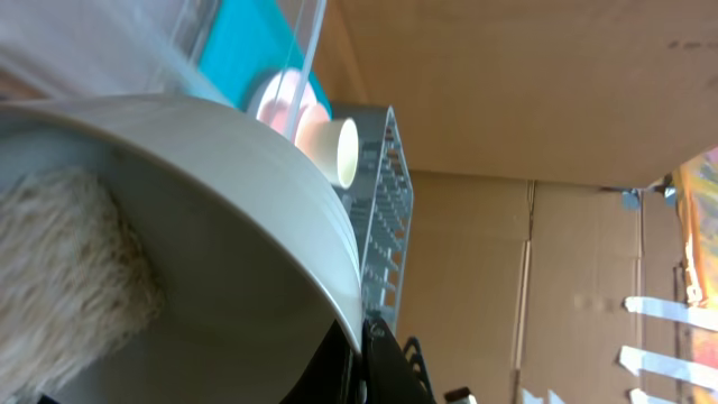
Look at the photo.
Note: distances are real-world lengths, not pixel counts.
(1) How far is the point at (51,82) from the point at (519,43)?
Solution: About 64.5 cm.
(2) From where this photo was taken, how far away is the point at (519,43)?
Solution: About 61.7 cm.
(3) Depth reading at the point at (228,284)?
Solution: About 14.1 cm.
